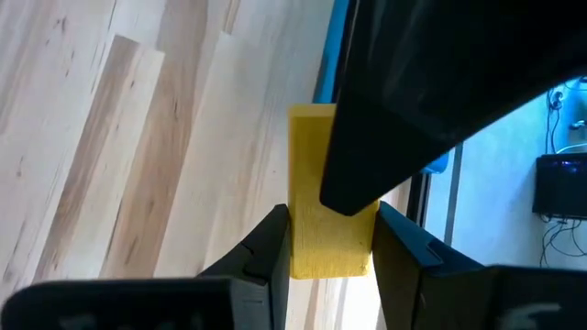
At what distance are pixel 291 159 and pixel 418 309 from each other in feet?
0.155

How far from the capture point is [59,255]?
247mm

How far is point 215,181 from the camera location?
0.312m

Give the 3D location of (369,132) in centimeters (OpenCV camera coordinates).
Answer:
(1.5, -0.7, 6.5)

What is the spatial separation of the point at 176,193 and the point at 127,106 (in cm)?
9.4

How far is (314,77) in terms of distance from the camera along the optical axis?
376 mm

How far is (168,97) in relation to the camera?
0.293 meters

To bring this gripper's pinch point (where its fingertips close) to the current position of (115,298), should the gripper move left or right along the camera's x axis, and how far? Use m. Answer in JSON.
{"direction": "left", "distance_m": 0.033}

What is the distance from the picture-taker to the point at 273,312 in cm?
8.2

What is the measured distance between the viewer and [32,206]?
0.241 metres

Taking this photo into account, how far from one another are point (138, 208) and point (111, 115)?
89 millimetres

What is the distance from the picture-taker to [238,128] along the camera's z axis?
1.071 feet

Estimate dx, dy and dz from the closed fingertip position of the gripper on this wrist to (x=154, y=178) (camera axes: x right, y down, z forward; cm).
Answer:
(-14.9, -0.6, 17.5)

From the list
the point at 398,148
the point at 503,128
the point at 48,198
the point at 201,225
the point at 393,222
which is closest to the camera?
the point at 398,148

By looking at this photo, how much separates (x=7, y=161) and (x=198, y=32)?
0.201 m

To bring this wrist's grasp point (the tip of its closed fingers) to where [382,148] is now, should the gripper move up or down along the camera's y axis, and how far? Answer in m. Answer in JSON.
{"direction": "up", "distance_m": 0.022}

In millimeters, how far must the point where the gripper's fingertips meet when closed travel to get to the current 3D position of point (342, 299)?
316

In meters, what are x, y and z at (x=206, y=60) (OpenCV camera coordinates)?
(-0.097, -0.112, 0.313)

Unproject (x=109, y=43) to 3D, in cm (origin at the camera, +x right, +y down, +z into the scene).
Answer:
(-17.5, -11.3, 27.2)

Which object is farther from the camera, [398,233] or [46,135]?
[46,135]

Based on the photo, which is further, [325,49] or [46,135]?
[325,49]

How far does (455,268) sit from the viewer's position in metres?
0.062

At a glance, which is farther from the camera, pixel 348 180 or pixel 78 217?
pixel 78 217

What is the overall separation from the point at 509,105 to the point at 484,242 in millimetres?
2333

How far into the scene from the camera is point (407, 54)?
53 millimetres

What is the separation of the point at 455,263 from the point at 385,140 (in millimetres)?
30

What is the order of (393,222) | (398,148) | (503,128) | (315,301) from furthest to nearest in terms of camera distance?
(503,128) > (315,301) > (393,222) > (398,148)
